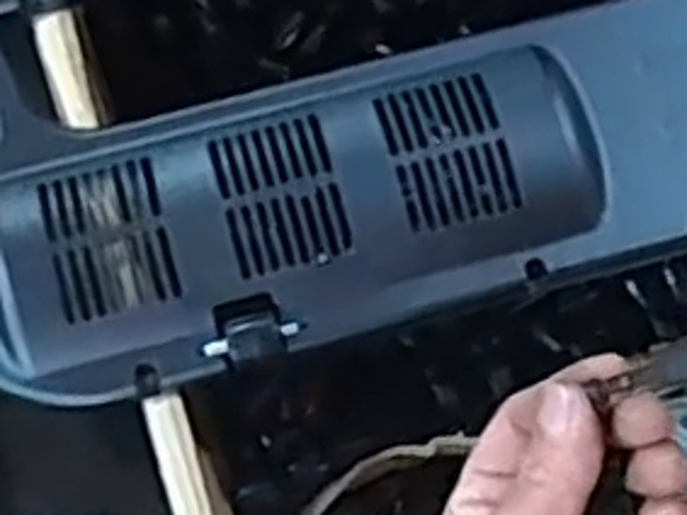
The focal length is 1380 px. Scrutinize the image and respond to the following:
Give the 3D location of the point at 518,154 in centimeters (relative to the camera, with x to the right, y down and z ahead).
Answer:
(7.1, -4.2, 55.7)

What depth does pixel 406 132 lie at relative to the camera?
56.2 centimetres

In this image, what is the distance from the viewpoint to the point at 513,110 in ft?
1.849

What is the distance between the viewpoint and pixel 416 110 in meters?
0.565

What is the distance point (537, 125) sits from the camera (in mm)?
562

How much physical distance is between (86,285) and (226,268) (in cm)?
5.6

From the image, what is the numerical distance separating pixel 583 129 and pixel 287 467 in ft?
0.783

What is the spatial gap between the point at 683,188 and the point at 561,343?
158 mm

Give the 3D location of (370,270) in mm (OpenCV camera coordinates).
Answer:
(11, 5, 550)

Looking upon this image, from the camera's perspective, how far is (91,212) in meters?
0.554

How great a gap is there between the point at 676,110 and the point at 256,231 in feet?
0.602

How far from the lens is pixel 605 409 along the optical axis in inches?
18.38

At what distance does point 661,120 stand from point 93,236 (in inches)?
9.41

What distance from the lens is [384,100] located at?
0.567 meters

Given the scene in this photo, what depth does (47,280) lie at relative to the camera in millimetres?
549

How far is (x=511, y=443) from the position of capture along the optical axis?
49.4 cm

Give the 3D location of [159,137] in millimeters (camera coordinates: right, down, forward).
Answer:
(-75, -49, 562)

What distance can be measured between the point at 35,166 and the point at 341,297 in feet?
0.445
